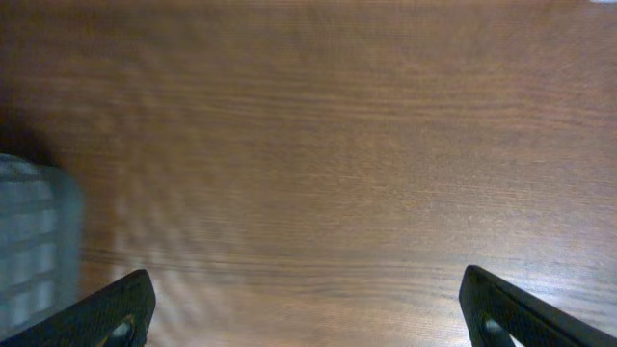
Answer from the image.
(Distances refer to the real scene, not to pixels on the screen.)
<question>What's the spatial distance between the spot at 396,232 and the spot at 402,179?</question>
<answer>Approximately 5.0 centimeters.</answer>
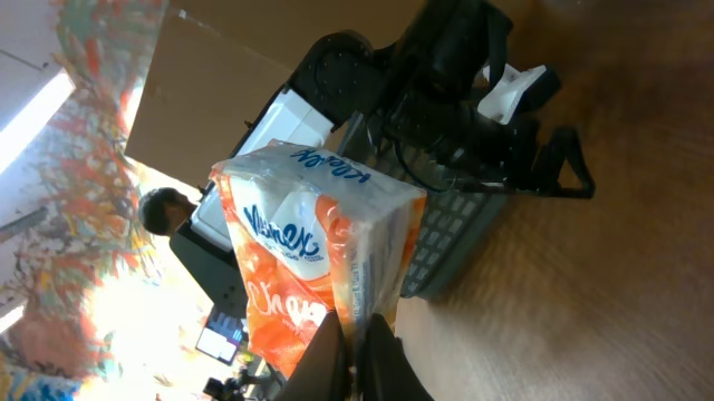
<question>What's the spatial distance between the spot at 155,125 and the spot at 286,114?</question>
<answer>Approximately 75.8 centimeters.</answer>
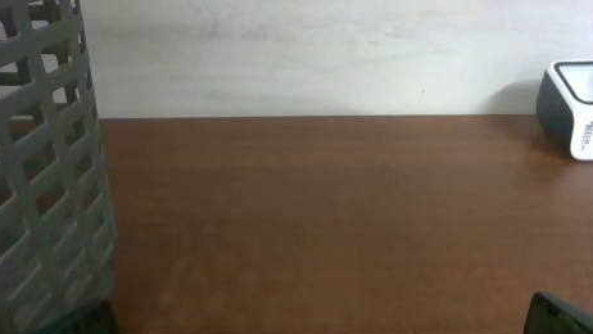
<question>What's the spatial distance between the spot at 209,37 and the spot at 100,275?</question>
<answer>Approximately 38.6 centimeters.</answer>
